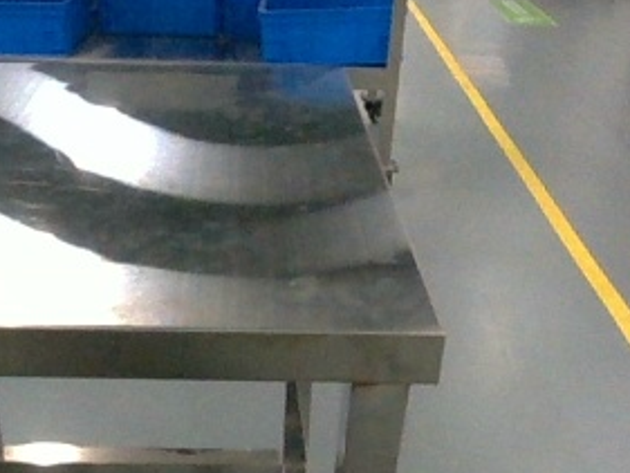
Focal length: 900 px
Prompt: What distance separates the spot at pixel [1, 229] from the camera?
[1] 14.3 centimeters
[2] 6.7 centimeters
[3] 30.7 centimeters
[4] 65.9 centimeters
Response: 4

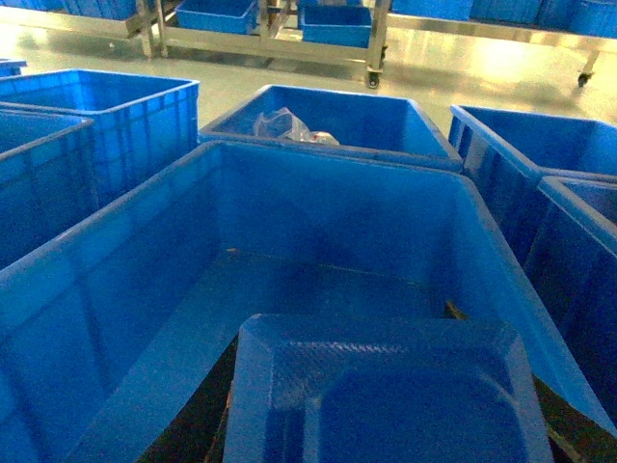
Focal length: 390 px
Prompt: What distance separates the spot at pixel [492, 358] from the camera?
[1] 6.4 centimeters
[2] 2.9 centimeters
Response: 1

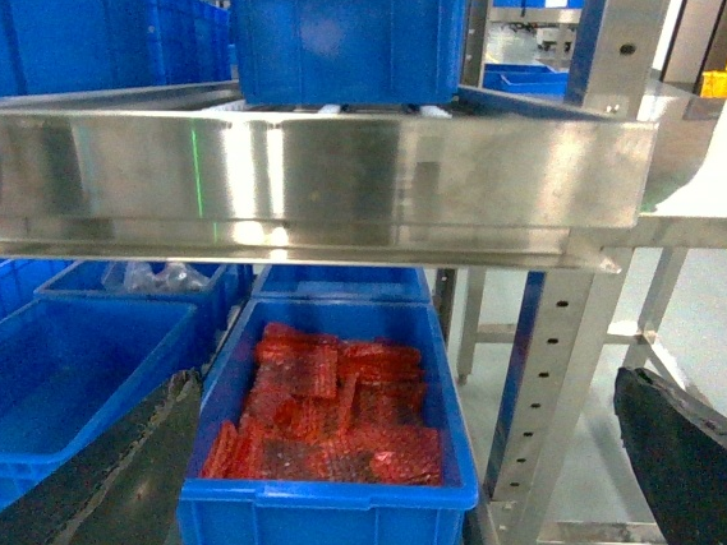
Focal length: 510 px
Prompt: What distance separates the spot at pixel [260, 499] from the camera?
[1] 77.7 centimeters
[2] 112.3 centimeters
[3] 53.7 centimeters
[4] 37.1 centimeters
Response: 3

